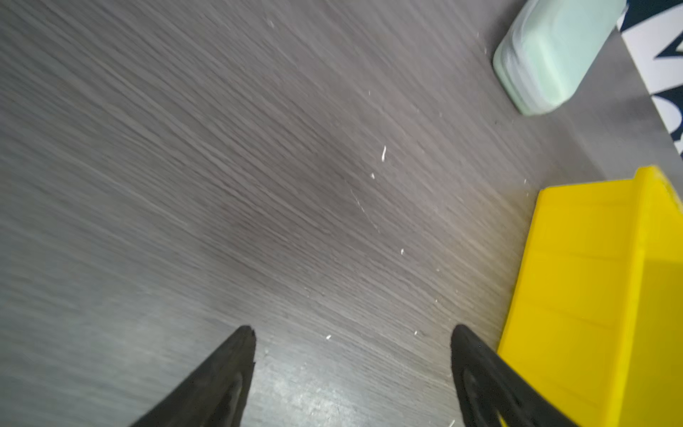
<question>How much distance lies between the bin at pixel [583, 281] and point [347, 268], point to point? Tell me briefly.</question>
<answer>It's about 6.9 inches.</answer>
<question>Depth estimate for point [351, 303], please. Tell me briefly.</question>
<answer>I'd estimate 6.1 inches.</answer>
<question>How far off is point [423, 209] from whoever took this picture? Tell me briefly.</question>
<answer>Close to 7.1 inches.</answer>
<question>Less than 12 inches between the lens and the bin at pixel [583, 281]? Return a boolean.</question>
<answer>true</answer>
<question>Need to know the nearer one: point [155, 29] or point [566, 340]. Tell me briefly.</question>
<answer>That would be point [155, 29].</answer>
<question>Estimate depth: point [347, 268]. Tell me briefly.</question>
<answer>6.1 inches from the camera.</answer>
